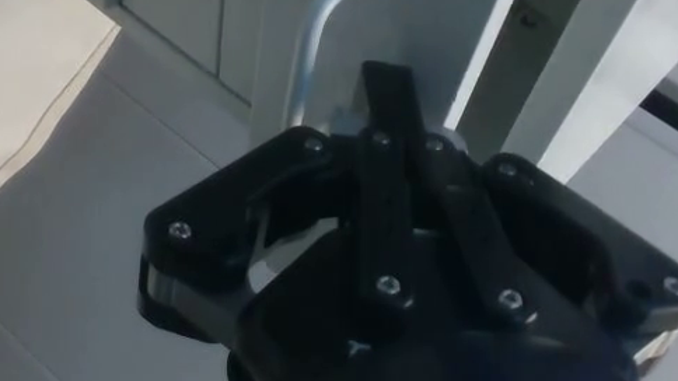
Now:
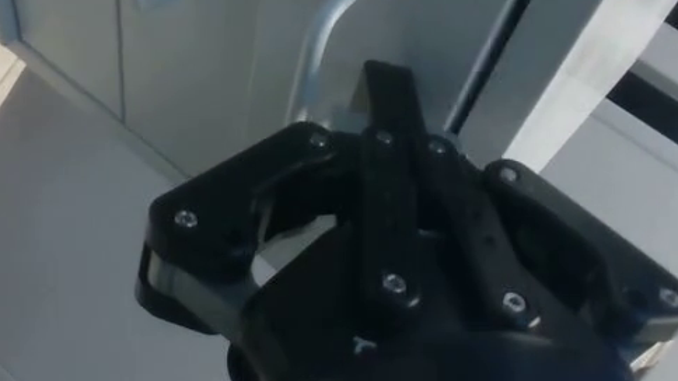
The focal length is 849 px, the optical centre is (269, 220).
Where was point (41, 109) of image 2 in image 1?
[96, 125]
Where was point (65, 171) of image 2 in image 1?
[117, 184]
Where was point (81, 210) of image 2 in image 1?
[133, 222]
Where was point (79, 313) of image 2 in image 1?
[127, 322]
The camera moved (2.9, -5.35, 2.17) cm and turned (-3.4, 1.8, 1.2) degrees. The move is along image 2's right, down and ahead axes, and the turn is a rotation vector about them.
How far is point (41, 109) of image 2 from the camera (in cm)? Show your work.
In image 1: (96, 125)
Lens distortion: small
Without the rotation = (96, 125) rotated by (3.4, -1.8, -1.2) degrees = (64, 77)
Disparity in y = 77 - 109 = -32 px
Pixels from centre = 77 - 220 = -143 px
Depth = (focal length * move down - pixels from centre * move ahead) / disparity = (849 * (-5.35) - (-143) * 2.17) / (-32) = (-4542.15 - (-310.31)) / (-32) = -4231.84 / (-32) = 132.2 cm
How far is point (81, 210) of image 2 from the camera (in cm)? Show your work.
In image 1: (133, 222)
Lens distortion: small
Without the rotation = (133, 222) rotated by (3.4, -1.8, -1.2) degrees = (105, 175)
Disparity in y = 175 - 210 = -35 px
Pixels from centre = 175 - 220 = -45 px
Depth = (focal length * move down - pixels from centre * move ahead) / disparity = (849 * (-5.35) - (-45) * 2.17) / (-35) = (-4542.15 - (-97.65)) / (-35) = -4444.5 / (-35) = 127.0 cm
